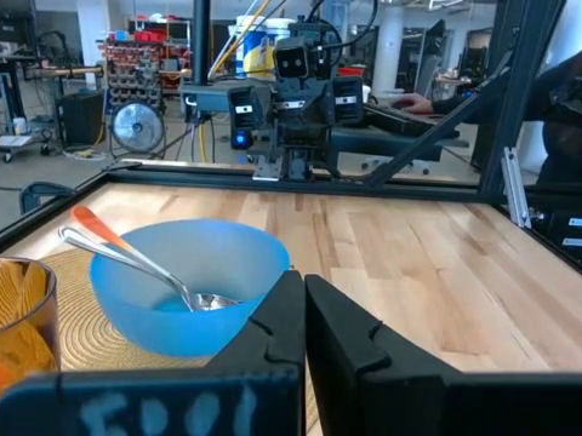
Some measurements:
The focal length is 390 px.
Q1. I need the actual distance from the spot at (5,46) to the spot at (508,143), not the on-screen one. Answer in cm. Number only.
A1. 392.6

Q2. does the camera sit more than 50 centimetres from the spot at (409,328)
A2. no

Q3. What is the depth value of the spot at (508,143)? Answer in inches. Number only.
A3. 24.5

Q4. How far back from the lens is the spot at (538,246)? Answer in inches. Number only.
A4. 16.9

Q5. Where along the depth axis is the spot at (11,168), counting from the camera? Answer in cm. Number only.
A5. 245.4

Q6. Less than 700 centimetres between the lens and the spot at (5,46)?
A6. yes

